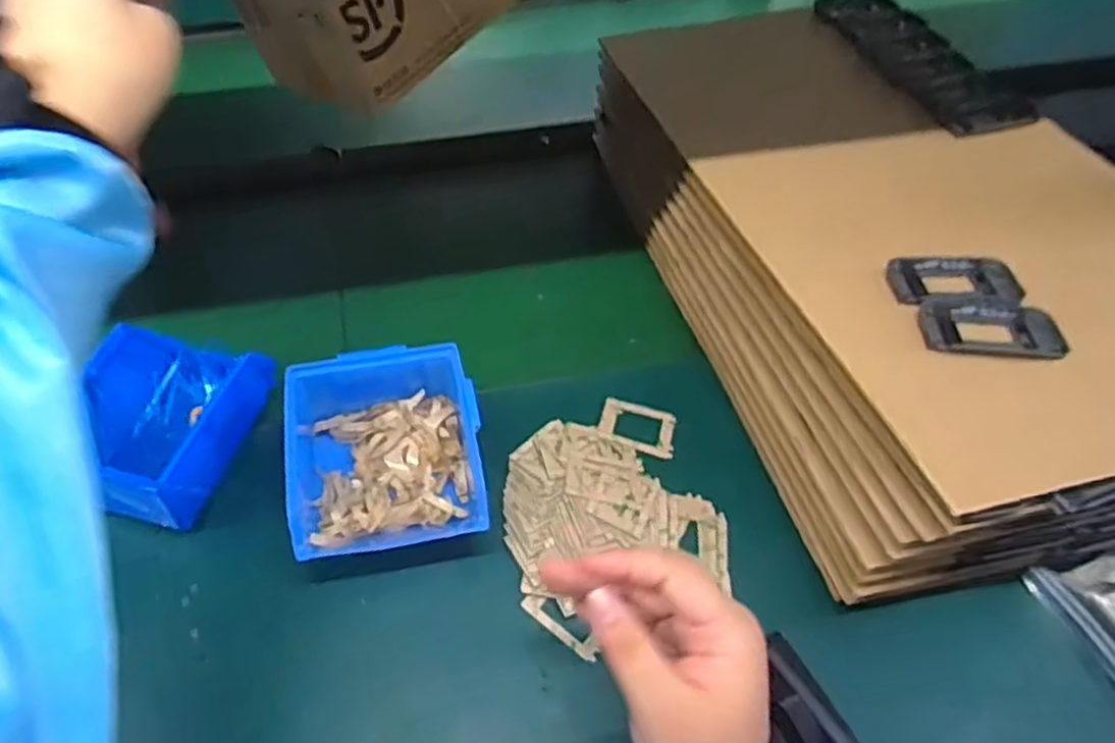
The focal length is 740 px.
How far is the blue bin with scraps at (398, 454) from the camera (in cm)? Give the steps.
Opposite edges: (383, 348), (383, 552)
Physical size ~ 13.9 cm
Size in the image = 552 - 348 = 204 px
Depth = focal length * physical size / size in the image = 740 * 13.9 / 204 = 50.4 cm
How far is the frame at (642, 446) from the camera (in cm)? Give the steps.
Opposite edges: (599, 416), (674, 439)
Physical size ~ 5.9 cm
Size in the image = sqrt((674 - 599)**2 + (439 - 416)**2) = 78 px
Depth = focal length * physical size / size in the image = 740 * 5.9 / 78 = 56.0 cm
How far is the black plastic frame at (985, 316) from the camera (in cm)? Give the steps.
Opposite edges: (917, 323), (1063, 336)
Physical size ~ 8.8 cm
Size in the image = sqrt((1063 - 917)**2 + (336 - 323)**2) = 147 px
Depth = focal length * physical size / size in the image = 740 * 8.8 / 147 = 44.3 cm
